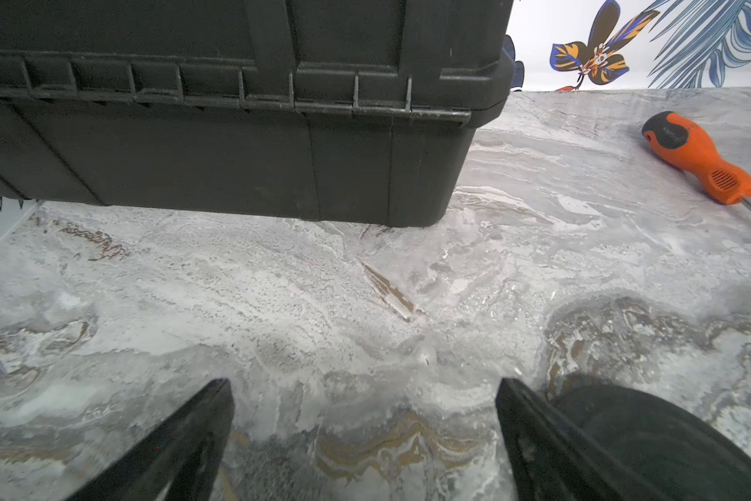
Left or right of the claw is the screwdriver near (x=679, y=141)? right
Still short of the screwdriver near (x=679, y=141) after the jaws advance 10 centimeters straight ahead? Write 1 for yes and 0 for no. 1
